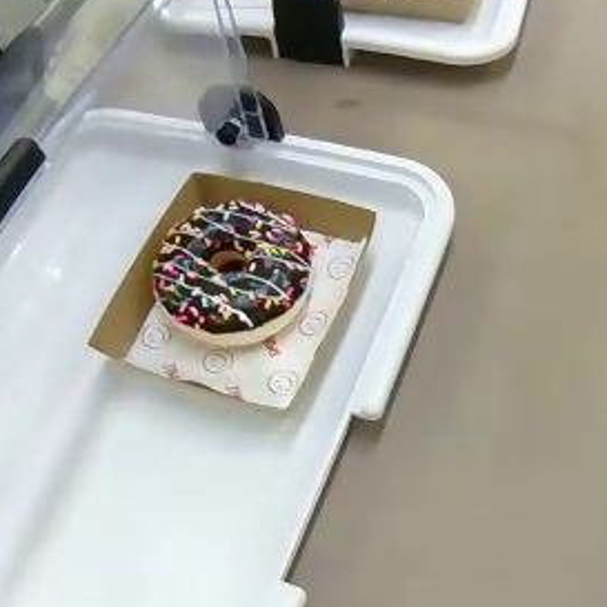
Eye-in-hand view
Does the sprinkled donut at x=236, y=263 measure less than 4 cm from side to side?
no

